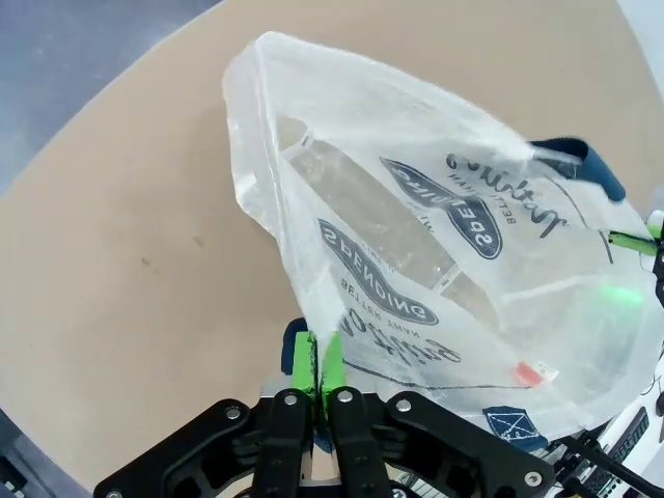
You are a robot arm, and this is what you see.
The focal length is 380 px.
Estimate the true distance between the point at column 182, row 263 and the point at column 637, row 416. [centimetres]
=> Roughly 123.2 centimetres
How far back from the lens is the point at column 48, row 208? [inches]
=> Roughly 12.5 inches
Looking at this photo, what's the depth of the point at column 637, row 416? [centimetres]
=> Roughly 77.3 centimetres
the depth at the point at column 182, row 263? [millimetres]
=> Roughly 361 millimetres
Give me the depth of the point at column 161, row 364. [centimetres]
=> Roughly 37.2 centimetres
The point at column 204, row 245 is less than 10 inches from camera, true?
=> Nope
